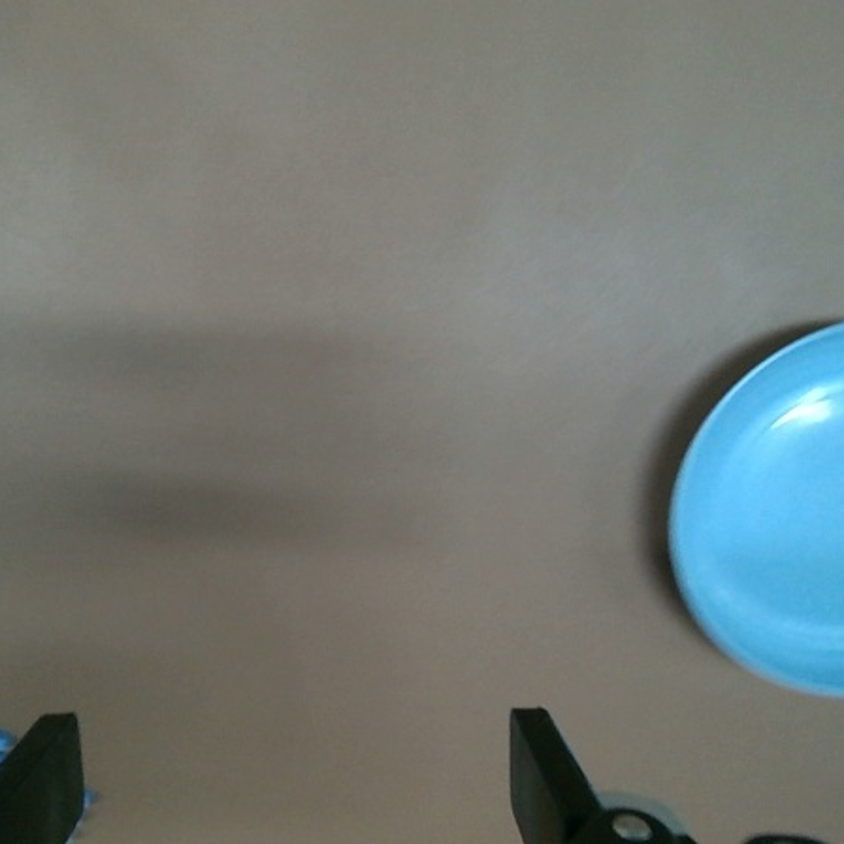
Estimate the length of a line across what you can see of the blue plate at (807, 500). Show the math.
Real size ≈ 18.4 cm
Edges: (806, 338), (806, 688)
Size in the image = 688 − 338 = 350 px
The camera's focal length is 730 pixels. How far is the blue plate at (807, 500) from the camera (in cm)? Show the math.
Distance = focal length × real size ÷ size in the image = 730 × 18.4 ÷ 350 = 38.4 cm
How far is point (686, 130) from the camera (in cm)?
36.1
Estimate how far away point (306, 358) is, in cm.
39.3
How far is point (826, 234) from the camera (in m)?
0.365
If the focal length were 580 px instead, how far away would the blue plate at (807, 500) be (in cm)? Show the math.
Distance = focal length × real size ÷ size in the image = 580 × 18.4 ÷ 350 = 30.5 cm
